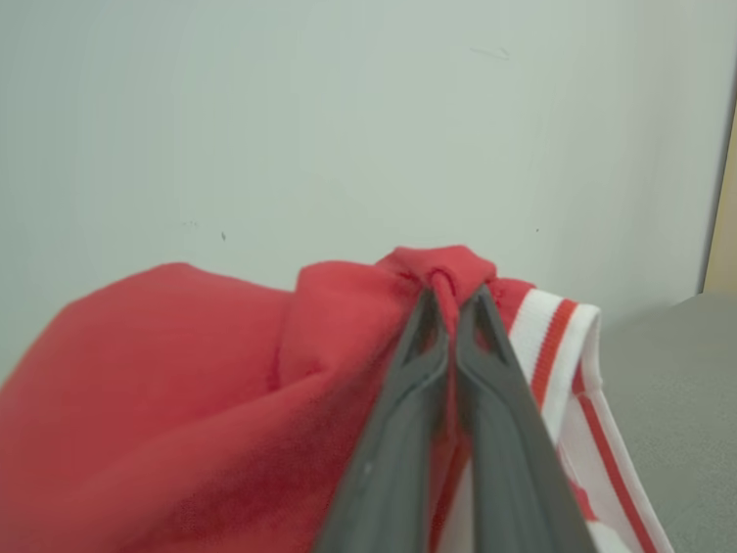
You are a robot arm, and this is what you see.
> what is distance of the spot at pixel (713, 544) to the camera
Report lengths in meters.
0.416 meters
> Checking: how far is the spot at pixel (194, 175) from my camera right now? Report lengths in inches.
20.9 inches
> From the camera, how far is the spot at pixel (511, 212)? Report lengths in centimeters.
83.2 centimeters
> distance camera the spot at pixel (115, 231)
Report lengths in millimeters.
504 millimeters
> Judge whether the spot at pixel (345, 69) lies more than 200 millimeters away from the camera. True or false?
true
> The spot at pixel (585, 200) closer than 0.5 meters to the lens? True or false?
false
